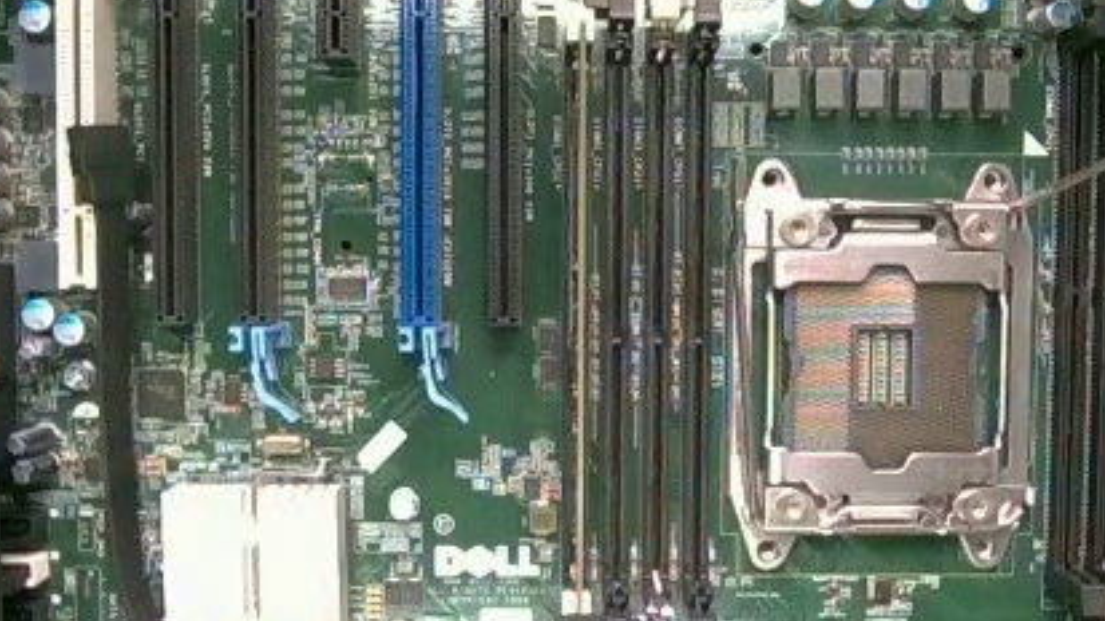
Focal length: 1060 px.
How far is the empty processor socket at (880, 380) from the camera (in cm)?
26.7
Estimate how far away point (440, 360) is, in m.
0.26
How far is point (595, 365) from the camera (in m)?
0.27
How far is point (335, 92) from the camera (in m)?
0.27
